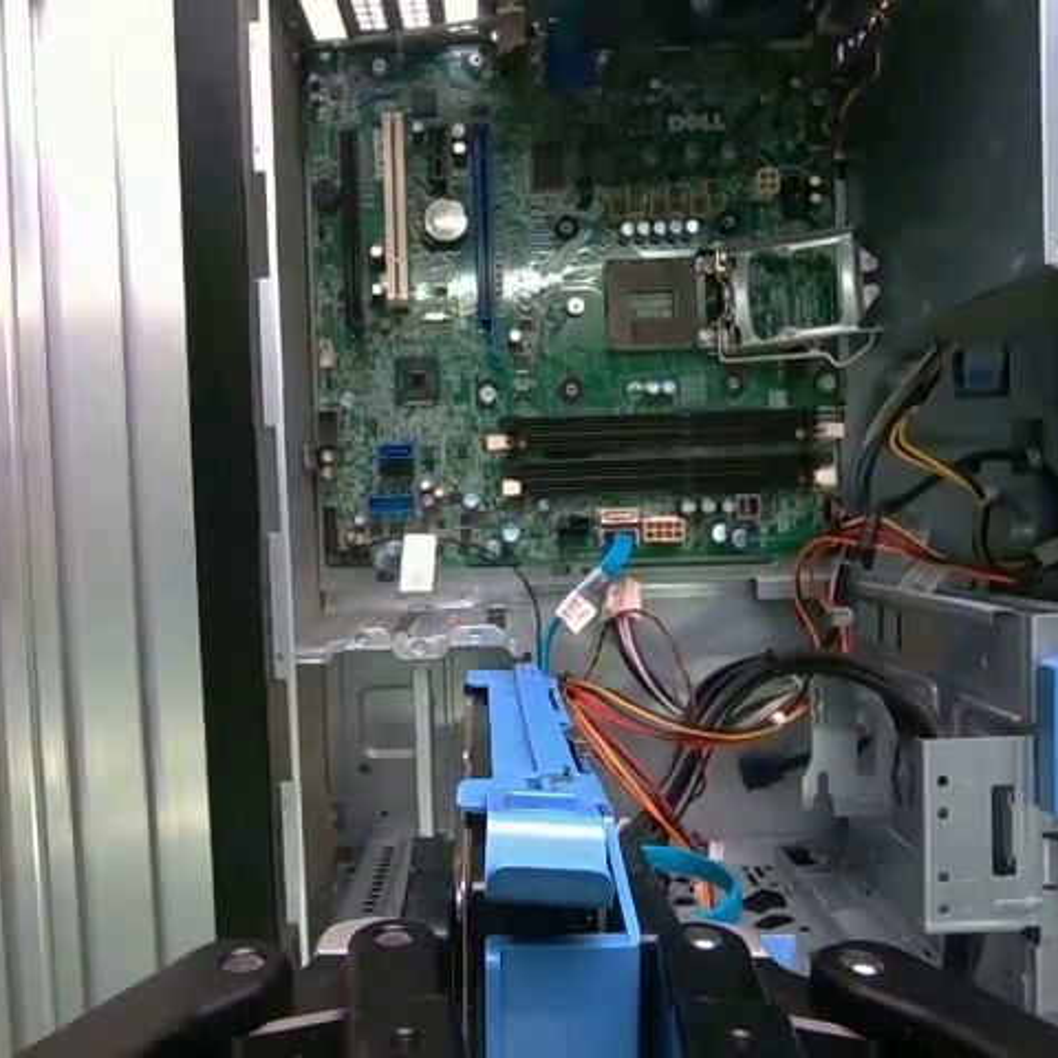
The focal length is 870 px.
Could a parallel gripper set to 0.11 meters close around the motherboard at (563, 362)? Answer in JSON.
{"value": false}
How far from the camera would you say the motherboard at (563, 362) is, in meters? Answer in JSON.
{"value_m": 0.407}
